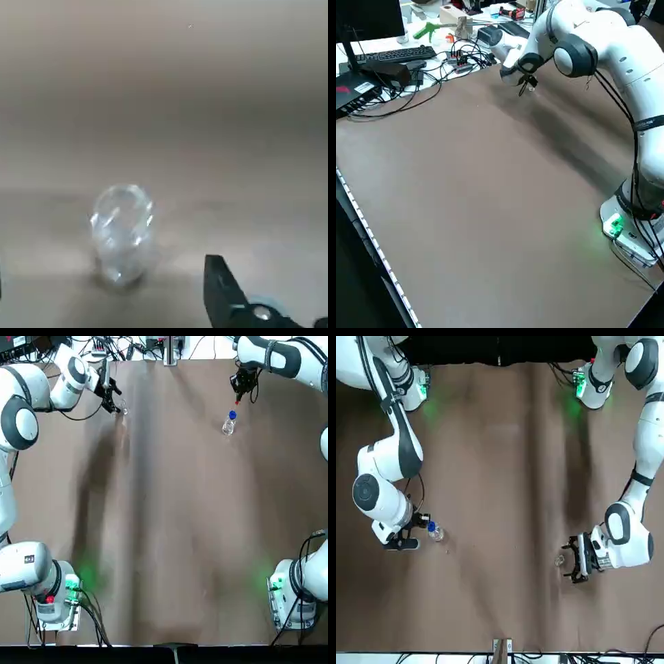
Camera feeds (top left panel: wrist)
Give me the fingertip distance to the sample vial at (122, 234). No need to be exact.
around 49 mm
